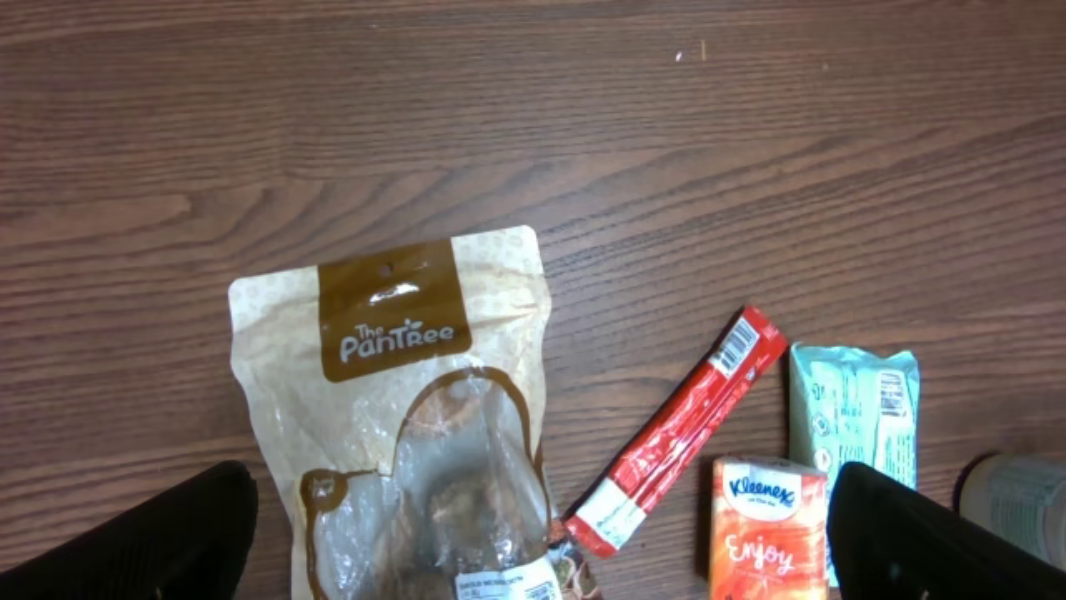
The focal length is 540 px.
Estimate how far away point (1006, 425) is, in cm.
33.2
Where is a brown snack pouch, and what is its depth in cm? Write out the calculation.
Pixel: (390, 372)
Edges: (253, 426), (542, 413)
Apparent size = √((542 − 253)² + (426 − 413)²) = 289 px
Physical size ≈ 14.1 cm
Distance from the camera = focal length × physical size / apparent size = 540 × 14.1 / 289 = 26.3 cm
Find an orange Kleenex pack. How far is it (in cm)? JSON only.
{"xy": [768, 519], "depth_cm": 26.7}
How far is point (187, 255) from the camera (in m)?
0.27
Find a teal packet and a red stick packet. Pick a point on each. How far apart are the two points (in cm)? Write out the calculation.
Teal packet: pixel (853, 407), depth ≈ 29.4 cm
Red stick packet: pixel (653, 460), depth ≈ 28.7 cm
Difference across the image ≈ 11.5 cm
Depth difference = 29.4 − 28.7 = 0.7 cm
Straight-line distance = √(difference across the image² + depth difference²) = √(11.5² + 0.7²) = 11.5 cm
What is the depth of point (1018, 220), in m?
0.34
